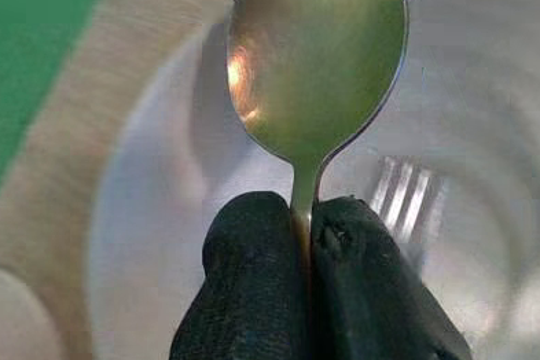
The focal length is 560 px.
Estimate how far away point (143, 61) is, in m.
0.274
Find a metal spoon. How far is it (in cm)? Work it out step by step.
Location: (318, 28)
Edge pixels: (228, 46), (379, 105)
Size in the image = √((379 - 228)² + (105 - 46)²) = 162 px
Real size ≈ 3.5 cm
Distance from the camera = focal length · real size / size in the image = 560 · 3.5 / 162 = 12.1 cm
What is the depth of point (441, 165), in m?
0.168
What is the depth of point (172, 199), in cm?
17.5
